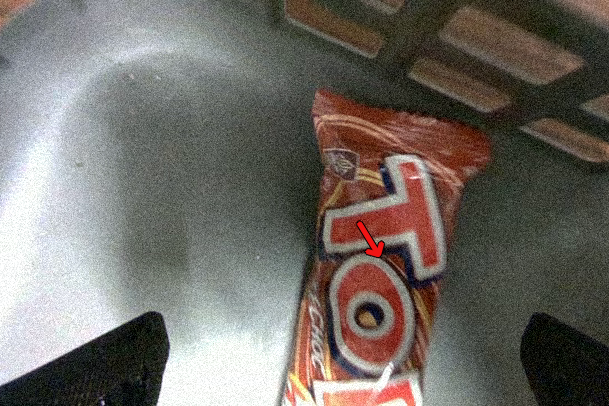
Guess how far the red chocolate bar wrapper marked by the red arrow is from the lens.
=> About 10.1 centimetres.
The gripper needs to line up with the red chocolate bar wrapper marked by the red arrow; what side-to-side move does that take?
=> 1.0 centimetres right, approximately.
